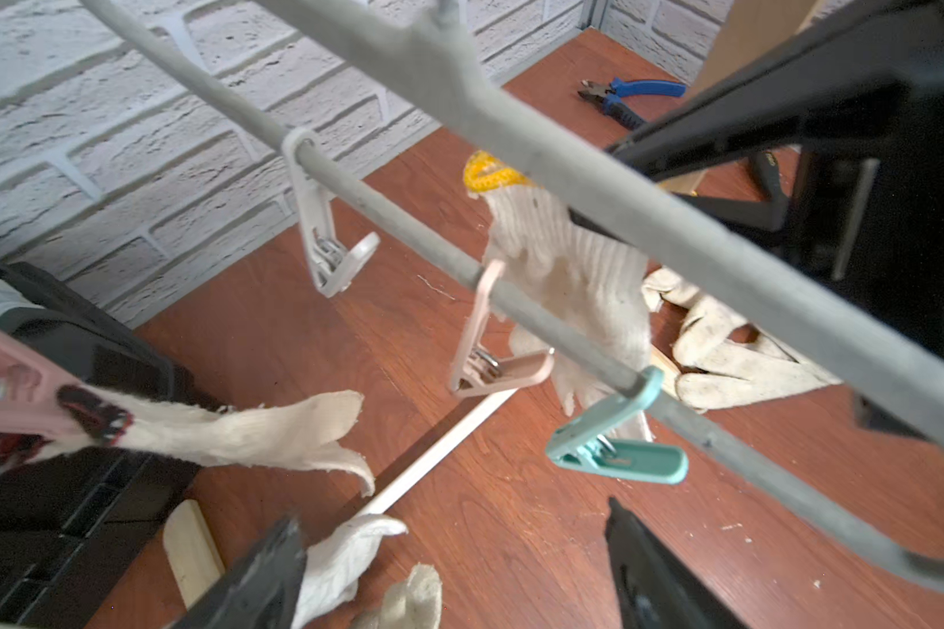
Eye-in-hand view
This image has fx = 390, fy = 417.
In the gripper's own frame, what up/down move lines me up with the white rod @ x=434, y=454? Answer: 18.4 centimetres down
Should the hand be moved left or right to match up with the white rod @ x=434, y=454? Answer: left
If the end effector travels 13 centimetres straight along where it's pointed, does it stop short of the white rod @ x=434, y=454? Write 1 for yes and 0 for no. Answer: 1
